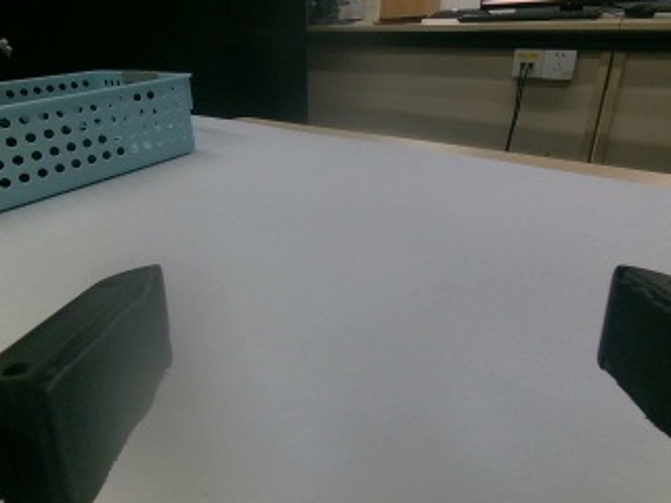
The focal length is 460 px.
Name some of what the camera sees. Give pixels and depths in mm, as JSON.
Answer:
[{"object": "basket", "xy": [36, 137], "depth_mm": 383}]

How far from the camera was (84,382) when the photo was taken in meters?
0.06

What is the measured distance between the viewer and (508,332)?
220 mm

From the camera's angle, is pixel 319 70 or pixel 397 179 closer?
pixel 397 179

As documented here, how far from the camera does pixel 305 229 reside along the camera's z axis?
0.33 metres

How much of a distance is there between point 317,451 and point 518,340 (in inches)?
4.30

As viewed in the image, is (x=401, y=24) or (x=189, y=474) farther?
(x=401, y=24)

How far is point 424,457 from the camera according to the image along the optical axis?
6.40 inches

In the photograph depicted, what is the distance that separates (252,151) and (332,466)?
40.4 cm

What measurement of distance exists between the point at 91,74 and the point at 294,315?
0.52 meters

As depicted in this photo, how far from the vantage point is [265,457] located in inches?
6.55

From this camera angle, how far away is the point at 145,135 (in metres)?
0.46

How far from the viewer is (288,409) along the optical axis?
0.609 feet

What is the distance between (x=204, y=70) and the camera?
43.64 inches

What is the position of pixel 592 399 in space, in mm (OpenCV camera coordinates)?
(104, 60, 181)

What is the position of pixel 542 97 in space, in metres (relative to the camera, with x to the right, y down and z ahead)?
(0.627, -0.467, 1.365)

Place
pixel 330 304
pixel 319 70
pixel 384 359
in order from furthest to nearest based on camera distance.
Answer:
pixel 319 70 > pixel 330 304 > pixel 384 359

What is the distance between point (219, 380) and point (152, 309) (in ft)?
0.43
